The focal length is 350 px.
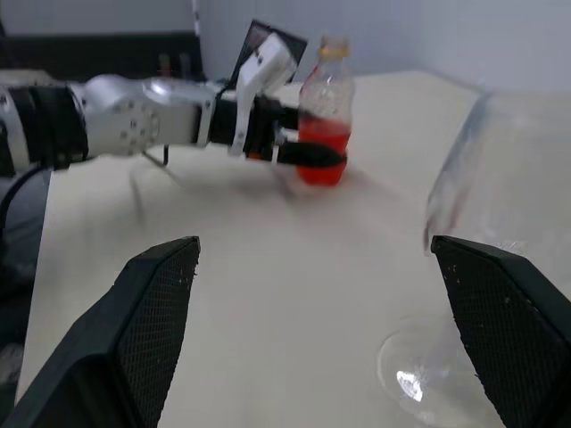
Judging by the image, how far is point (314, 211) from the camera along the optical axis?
377 mm

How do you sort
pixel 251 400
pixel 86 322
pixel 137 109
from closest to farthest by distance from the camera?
pixel 86 322 → pixel 251 400 → pixel 137 109

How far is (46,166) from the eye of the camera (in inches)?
11.81

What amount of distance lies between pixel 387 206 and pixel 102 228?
297 mm

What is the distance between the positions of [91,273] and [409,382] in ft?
0.865

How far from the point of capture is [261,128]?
0.362m

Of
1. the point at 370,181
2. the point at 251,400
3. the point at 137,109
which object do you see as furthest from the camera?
the point at 370,181

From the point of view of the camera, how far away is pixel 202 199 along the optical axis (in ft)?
1.262

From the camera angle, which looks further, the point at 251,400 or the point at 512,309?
the point at 251,400

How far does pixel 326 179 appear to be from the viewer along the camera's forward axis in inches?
16.07

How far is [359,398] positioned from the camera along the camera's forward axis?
220 millimetres

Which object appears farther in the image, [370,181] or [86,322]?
[370,181]

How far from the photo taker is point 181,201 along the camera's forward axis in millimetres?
383

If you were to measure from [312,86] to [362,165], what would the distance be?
14.0 cm

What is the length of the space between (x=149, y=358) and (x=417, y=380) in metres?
0.216

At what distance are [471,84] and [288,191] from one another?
558mm

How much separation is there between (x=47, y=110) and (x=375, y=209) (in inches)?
12.47

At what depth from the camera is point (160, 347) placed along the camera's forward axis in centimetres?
7.1

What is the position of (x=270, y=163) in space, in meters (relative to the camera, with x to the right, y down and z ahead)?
(-0.012, -0.063, 0.452)

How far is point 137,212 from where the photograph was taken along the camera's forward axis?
367 mm

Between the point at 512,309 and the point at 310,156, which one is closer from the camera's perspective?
the point at 512,309

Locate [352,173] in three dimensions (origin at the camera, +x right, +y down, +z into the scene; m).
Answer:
(0.091, -0.049, 0.442)

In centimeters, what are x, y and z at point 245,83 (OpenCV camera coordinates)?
(-3.3, -12.2, 33.3)
